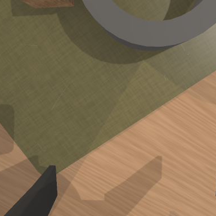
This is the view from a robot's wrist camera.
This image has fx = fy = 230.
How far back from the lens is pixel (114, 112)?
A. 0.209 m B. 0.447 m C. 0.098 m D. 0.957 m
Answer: A. 0.209 m
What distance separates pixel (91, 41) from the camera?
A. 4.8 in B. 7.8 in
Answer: B. 7.8 in
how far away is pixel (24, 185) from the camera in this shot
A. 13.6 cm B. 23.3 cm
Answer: B. 23.3 cm
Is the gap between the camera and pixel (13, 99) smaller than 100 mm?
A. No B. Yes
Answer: A. No
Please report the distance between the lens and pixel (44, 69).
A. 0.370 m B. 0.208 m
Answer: B. 0.208 m
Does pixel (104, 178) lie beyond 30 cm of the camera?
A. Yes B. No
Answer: B. No
